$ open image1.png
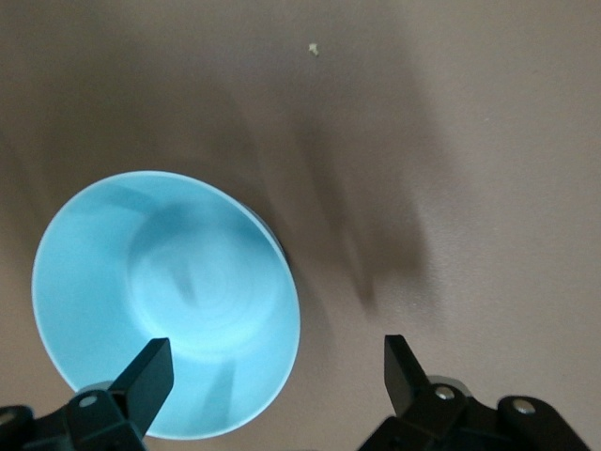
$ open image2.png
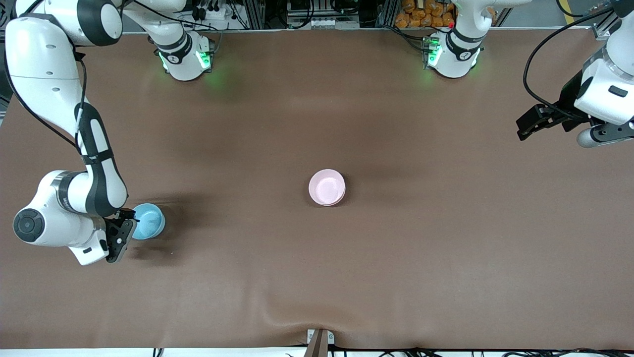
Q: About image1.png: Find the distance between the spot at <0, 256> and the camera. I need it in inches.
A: Approximately 8 inches
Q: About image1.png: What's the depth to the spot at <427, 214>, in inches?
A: Approximately 7 inches
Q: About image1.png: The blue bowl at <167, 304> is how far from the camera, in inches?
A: Approximately 8 inches
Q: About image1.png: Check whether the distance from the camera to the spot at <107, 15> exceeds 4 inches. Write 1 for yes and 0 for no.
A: 1
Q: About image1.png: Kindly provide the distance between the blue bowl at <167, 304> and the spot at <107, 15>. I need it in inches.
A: Approximately 6 inches
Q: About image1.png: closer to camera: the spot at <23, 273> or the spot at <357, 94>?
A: The spot at <357, 94>
